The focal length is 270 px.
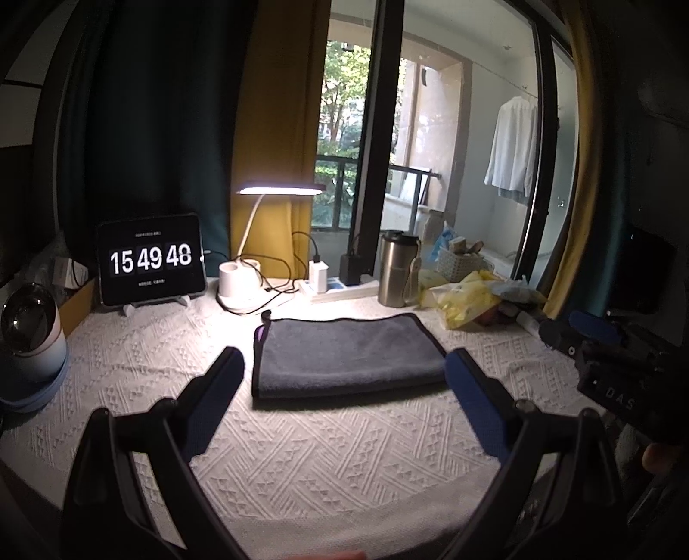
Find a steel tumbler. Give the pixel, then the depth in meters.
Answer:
(398,269), 0.551 meters

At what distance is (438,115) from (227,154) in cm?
253.1

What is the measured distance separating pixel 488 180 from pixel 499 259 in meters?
0.713

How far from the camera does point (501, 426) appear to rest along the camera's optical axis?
0.063 meters

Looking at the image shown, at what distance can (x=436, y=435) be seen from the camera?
0.276 metres

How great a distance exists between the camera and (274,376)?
320 mm

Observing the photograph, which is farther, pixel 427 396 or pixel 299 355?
pixel 299 355

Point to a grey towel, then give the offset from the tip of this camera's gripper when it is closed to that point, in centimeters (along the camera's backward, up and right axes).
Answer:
[349,356], offset (-27.4, -8.7, 1.2)

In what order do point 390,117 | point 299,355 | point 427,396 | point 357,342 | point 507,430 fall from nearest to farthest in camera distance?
1. point 507,430
2. point 427,396
3. point 299,355
4. point 357,342
5. point 390,117

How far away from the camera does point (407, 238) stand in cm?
53.1

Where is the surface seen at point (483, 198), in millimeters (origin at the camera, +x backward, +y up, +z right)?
(-2296, 808, 1427)

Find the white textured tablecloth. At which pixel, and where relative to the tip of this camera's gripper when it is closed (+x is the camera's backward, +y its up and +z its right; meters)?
[302,452], offset (-0.114, -0.159, -0.044)

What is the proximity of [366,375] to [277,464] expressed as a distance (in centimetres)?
17.0

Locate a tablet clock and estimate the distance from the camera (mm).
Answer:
(151, 259), 449 mm

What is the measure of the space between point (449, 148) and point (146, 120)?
7.996 feet

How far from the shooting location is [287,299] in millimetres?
571

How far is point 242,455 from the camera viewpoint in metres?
0.225

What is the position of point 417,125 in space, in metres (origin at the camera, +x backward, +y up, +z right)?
(-2.543, 1.733, 0.849)

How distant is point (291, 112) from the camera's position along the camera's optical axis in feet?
1.452

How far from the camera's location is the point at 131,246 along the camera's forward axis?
423 mm

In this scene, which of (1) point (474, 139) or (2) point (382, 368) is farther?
(1) point (474, 139)

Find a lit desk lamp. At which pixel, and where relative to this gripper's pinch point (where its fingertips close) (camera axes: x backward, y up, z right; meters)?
(241, 280), offset (-0.391, 0.031, -0.208)
